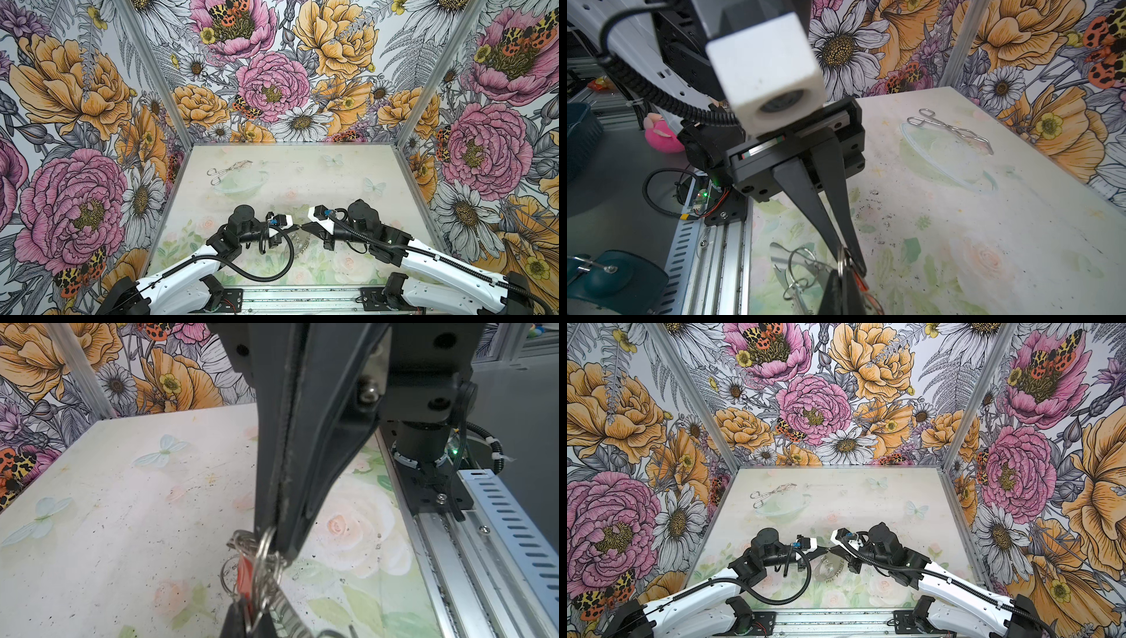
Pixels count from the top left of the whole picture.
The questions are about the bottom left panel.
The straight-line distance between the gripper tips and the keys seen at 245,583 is 0.6 inches.
